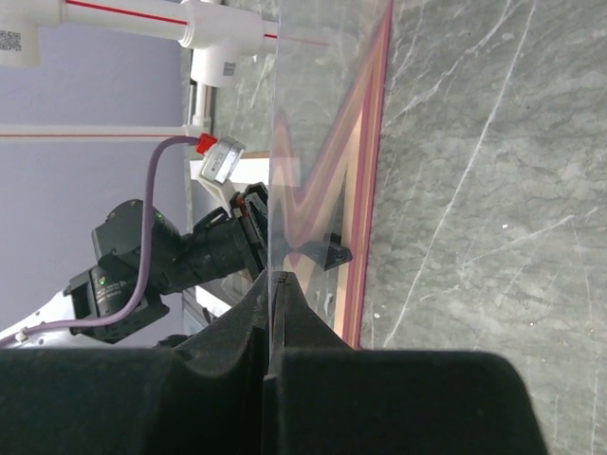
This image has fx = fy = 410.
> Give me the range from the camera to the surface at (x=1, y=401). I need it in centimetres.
About 3.0 centimetres from the camera.
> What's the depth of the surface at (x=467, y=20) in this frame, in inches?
It's about 12.5 inches away.
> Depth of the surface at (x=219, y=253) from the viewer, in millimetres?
408 millimetres, roughly.
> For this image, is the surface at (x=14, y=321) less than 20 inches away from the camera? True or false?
False.
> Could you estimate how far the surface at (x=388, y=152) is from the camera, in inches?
It's roughly 15.7 inches from the lens.
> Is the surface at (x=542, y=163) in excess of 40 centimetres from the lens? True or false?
False.
